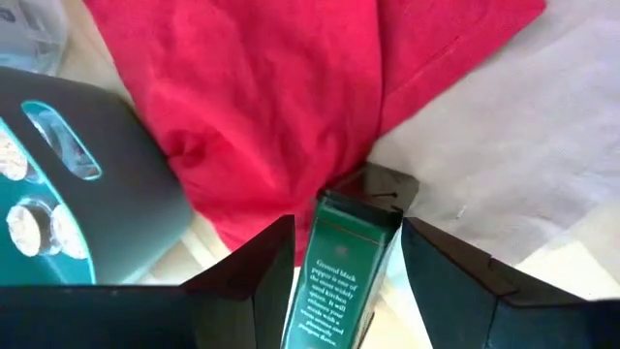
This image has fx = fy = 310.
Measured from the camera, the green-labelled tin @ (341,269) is 12 cm away.
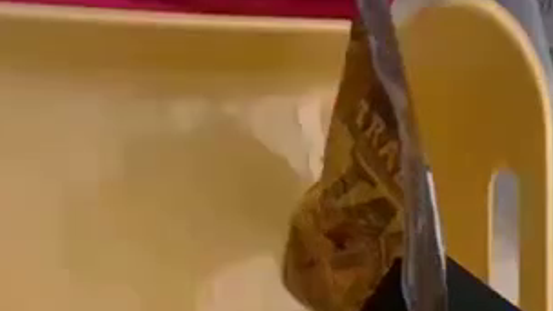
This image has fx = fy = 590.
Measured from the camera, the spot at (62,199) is 22 cm away.
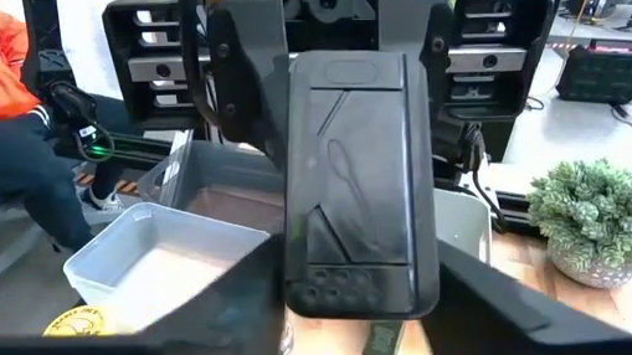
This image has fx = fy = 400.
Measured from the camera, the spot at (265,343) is 8 cm away.
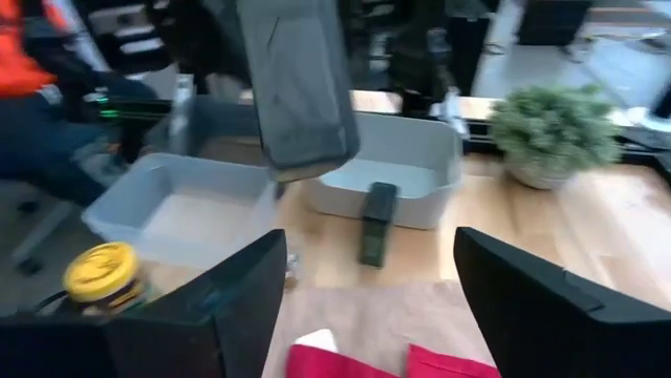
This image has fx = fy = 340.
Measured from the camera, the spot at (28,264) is 131 cm away.
